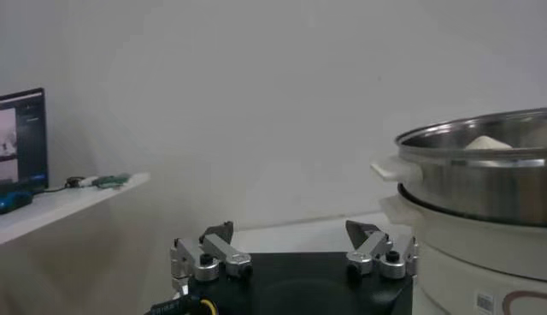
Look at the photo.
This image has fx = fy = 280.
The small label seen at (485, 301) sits 29.5 cm from the camera.
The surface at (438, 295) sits 34.9 cm from the camera.
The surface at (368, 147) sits 68.8 cm from the camera.
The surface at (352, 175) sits 70.7 cm from the camera.
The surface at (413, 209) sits 35.3 cm from the camera.
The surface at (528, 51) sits 60.3 cm from the camera.
